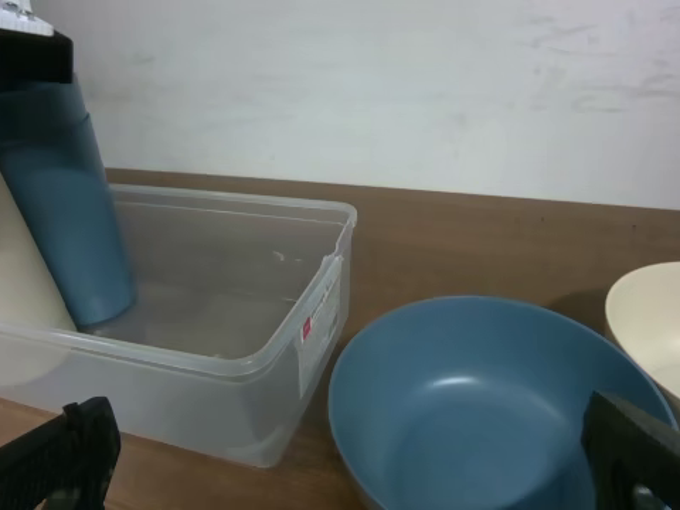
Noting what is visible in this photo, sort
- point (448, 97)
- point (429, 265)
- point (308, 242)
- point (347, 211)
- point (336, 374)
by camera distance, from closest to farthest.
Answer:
point (336, 374), point (347, 211), point (308, 242), point (429, 265), point (448, 97)

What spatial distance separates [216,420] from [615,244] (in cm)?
44.1

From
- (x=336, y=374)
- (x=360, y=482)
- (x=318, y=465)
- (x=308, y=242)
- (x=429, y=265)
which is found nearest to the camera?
(x=360, y=482)

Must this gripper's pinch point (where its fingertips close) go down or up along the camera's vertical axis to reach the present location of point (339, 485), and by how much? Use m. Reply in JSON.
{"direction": "down", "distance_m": 0.099}

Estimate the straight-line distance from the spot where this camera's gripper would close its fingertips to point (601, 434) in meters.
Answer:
0.052

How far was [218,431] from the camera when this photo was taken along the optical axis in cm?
26.0

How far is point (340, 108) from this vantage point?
604 mm

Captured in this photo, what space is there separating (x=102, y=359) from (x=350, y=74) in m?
0.461

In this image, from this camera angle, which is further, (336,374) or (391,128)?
(391,128)

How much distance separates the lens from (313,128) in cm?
63.0

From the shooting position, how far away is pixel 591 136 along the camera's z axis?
0.532 m

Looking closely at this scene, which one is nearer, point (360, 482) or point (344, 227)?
point (360, 482)

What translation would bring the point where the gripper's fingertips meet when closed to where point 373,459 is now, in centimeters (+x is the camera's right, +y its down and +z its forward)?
(2.0, 8.3, 16.9)

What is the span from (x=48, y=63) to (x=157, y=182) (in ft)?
1.561

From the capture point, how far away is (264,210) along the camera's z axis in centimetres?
37.7

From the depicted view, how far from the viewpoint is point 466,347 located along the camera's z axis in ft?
1.022

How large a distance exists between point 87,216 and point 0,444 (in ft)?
0.550

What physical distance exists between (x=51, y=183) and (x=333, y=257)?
8.49 inches

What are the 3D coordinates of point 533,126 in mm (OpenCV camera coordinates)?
(230, -153, 545)

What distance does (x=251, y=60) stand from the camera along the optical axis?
0.608m

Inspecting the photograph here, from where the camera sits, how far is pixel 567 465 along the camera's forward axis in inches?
10.24

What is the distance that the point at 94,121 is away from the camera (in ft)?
2.421

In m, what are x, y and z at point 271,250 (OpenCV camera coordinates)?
(-0.059, -0.004, 0.397)

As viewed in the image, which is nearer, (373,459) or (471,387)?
(373,459)

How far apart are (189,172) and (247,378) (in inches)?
22.83

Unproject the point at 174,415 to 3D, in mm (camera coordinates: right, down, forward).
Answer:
(-95, 93, 264)

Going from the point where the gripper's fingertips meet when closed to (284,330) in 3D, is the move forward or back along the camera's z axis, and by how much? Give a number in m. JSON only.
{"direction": "forward", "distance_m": 0.145}
